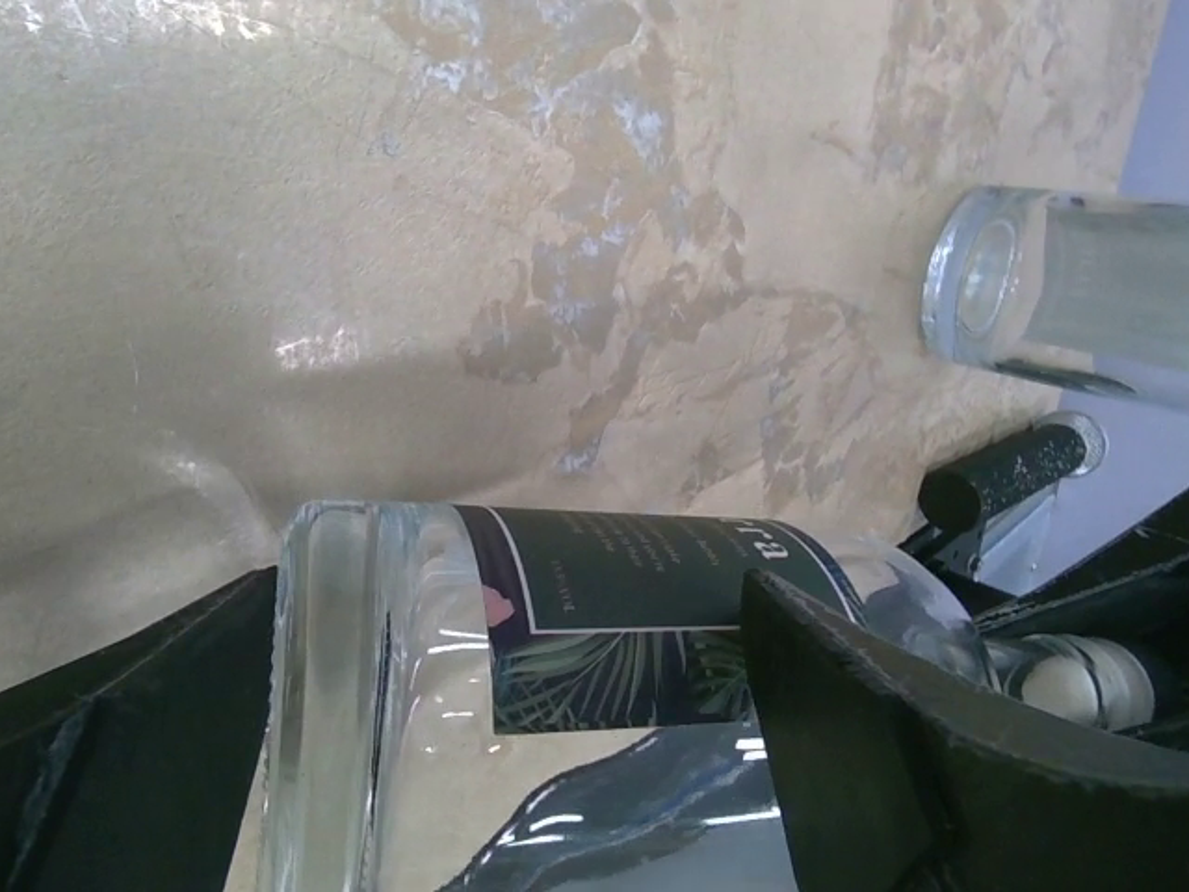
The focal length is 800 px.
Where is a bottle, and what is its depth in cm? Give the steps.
Location: (1102, 296)
Endpoints: (1121, 395), (1137, 201)
Apparent size = √((1137 - 1121)² + (395 - 201)²) = 195 px
True size ≈ 9.0 cm
Distance = focal length · true size / apparent size = 800 · 9.0 / 195 = 36.9 cm
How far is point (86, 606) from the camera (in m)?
0.166
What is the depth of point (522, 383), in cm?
23.2
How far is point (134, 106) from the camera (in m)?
0.145
